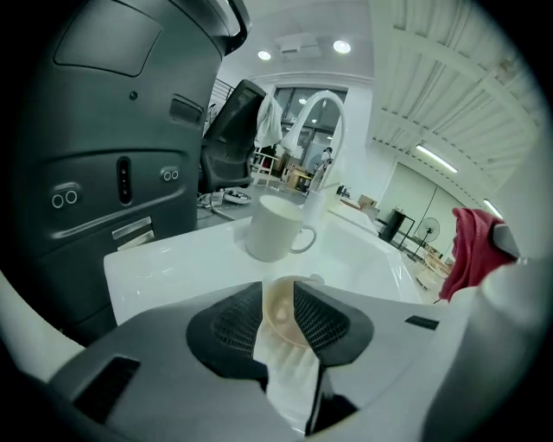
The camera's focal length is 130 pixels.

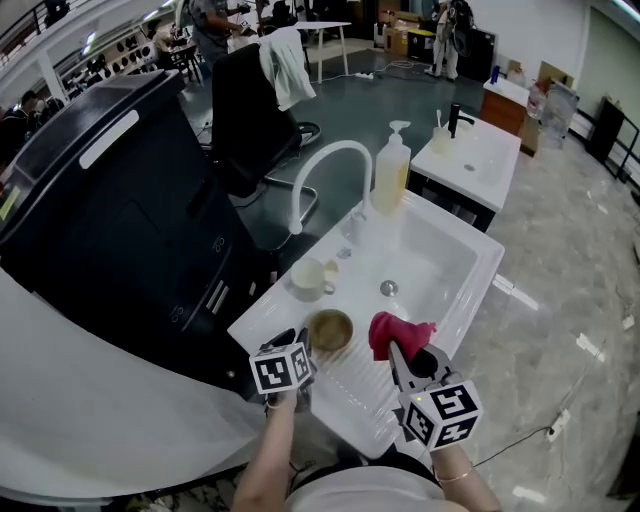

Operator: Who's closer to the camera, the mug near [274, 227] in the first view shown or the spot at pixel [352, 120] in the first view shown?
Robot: the mug near [274, 227] in the first view shown
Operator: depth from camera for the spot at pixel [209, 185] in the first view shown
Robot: about 64.4 cm
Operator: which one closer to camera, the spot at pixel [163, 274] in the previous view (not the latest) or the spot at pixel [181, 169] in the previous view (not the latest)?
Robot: the spot at pixel [163, 274] in the previous view (not the latest)
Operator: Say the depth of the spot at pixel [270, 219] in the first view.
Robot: about 18.7 cm
